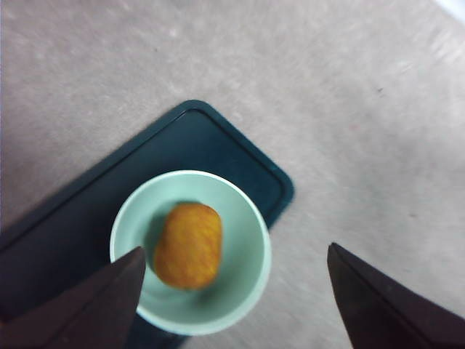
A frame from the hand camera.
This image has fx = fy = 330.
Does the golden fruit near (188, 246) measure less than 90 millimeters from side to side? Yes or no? Yes
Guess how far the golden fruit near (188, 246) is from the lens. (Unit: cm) 26.1 centimeters
